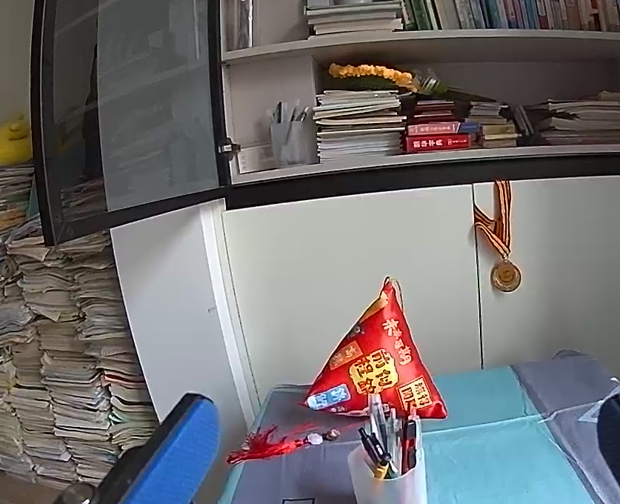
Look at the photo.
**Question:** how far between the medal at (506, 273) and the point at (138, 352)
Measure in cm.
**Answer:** Just about 82.8 centimetres.

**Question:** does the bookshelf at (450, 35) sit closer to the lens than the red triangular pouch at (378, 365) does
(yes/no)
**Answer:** No.

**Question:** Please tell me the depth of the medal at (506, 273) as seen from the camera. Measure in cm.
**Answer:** The depth is 86.6 centimetres.

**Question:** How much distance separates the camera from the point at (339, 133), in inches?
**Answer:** 36.8 inches or so.

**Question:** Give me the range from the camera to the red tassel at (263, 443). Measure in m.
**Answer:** Close to 0.612 metres.

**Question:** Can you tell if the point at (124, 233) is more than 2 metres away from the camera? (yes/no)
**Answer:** No.

